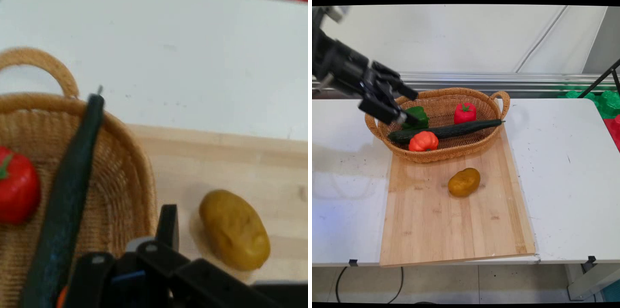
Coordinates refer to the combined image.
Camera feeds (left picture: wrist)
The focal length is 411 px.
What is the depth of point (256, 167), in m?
0.52
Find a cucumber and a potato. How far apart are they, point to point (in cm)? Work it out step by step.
Cucumber: at (64, 206), depth ≈ 39.1 cm
Potato: at (233, 228), depth ≈ 40.6 cm
Gap in the image plane ≈ 16.4 cm
Depth gap = 40.6 − 39.1 = 1.5 cm
Distance = √(gap in the image plane² + depth gap²) = √(16.4² + 1.5²) = 16.5 cm
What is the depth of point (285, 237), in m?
0.47
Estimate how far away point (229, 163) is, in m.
0.52
